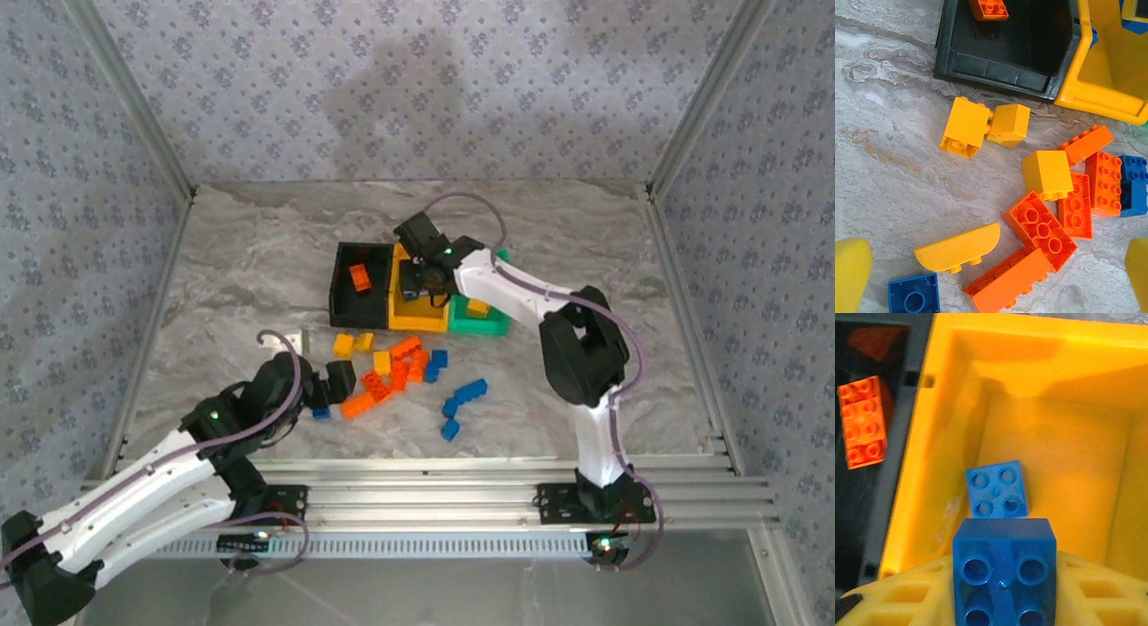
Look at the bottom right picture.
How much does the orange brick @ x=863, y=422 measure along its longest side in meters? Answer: 0.063 m.
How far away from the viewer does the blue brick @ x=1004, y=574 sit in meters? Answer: 0.076 m.
